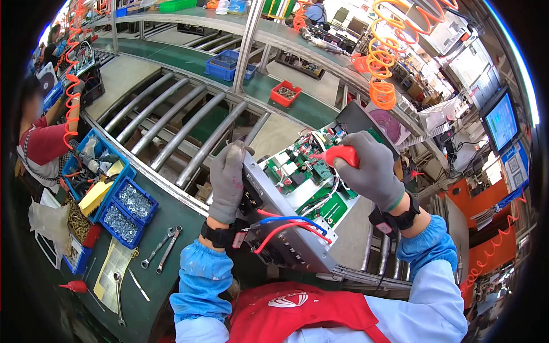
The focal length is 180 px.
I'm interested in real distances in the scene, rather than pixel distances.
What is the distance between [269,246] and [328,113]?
98.6 cm

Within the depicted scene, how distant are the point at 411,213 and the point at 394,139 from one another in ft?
2.781

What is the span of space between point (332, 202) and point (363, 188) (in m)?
0.207

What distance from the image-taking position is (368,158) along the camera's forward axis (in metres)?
0.235

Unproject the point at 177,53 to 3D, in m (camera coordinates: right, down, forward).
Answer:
(-0.774, -0.891, 0.996)

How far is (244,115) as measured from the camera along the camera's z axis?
1.418 m

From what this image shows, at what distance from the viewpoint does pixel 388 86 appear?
20.41 inches

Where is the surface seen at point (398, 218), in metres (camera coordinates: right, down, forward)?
(0.220, 0.091, 0.252)

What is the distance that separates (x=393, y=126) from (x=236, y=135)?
3.722ft

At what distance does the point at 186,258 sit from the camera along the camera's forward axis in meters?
0.243

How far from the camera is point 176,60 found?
96.3 centimetres

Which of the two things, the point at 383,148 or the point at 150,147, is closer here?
the point at 383,148

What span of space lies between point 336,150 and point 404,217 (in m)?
0.176

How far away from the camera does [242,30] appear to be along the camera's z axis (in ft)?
2.063

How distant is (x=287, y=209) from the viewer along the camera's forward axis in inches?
10.16

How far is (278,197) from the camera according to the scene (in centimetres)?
26.1

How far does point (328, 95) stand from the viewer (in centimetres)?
126.2

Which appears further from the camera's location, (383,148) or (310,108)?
(310,108)

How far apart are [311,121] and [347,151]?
0.793m

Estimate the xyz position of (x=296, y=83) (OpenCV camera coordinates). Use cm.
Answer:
(15.9, -66.0, 125.7)
